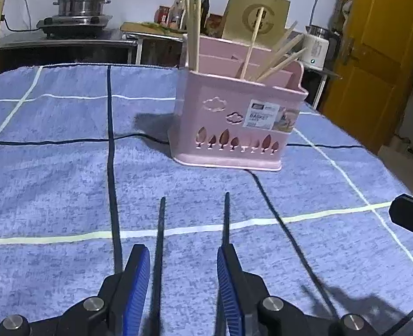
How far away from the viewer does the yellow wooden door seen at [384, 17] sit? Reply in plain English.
In this image, the depth of the yellow wooden door seen at [384, 17] is roughly 128.7 cm.
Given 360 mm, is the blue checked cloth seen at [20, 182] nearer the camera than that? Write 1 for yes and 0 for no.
1
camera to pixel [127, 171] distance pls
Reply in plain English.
The distance from the camera to pixel [127, 171] is 27.9 cm.
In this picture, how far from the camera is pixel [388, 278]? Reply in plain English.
Pixel [388, 278] sits 22.9 cm from the camera.
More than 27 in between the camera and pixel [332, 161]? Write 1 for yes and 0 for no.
0
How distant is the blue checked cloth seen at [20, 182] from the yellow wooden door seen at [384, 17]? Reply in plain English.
Straight-line distance, the yellow wooden door seen at [384, 17] to the blue checked cloth seen at [20, 182]: 198.8 cm.
